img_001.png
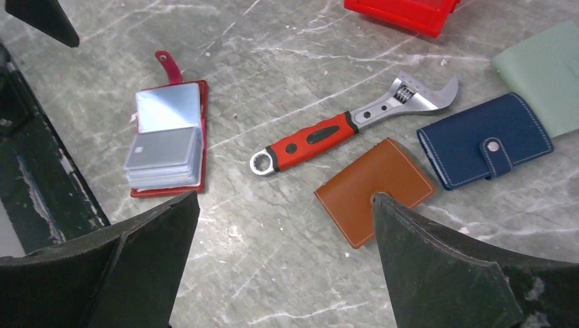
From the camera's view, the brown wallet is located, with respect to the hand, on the right.
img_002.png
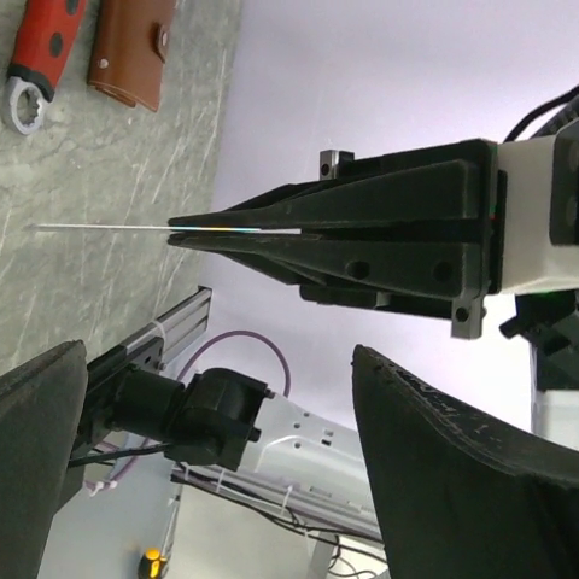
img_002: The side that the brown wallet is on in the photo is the left.
